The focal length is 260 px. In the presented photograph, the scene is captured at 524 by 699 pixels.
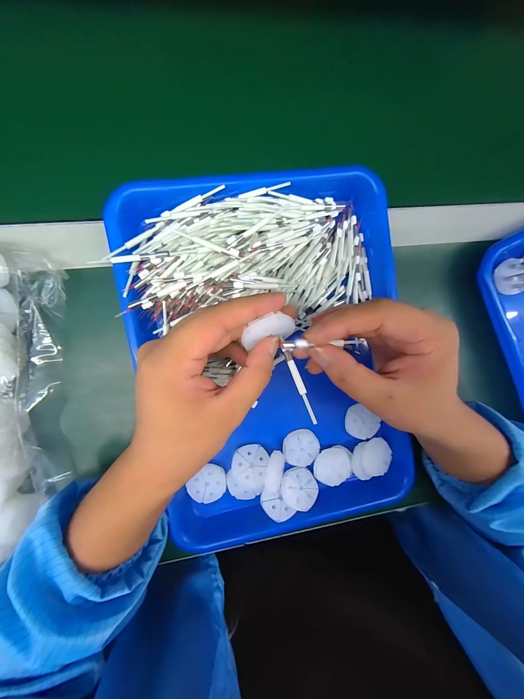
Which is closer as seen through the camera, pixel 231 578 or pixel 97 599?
pixel 97 599

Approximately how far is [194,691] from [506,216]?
662 millimetres

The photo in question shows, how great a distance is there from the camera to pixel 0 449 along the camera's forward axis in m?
0.208

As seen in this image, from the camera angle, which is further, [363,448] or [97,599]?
[363,448]

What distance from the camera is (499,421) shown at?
0.238 metres

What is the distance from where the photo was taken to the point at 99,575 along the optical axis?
182 millimetres

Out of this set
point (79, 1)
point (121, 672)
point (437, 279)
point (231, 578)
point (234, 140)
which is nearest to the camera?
point (121, 672)

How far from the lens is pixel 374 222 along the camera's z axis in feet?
0.822

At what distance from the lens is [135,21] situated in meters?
0.524

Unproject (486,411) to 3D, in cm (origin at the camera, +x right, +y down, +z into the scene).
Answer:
(21.9, 6.0, 25.2)

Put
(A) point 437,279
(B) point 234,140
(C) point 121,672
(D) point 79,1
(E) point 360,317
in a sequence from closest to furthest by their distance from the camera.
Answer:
(E) point 360,317 → (C) point 121,672 → (A) point 437,279 → (D) point 79,1 → (B) point 234,140

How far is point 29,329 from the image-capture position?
218 millimetres

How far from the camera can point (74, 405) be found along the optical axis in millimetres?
244

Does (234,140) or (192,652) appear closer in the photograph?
(192,652)

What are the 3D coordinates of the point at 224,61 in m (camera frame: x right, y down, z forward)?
(-0.087, -0.671, 0.602)

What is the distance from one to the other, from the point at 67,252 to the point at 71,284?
34 millimetres

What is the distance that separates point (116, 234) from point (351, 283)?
0.216 metres

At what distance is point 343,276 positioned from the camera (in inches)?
10.17

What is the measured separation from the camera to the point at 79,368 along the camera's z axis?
245 mm

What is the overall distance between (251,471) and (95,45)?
879 mm

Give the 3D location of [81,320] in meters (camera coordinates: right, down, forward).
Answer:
(-0.170, -0.028, 0.244)

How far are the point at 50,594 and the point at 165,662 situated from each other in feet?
0.338

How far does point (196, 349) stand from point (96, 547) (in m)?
0.155
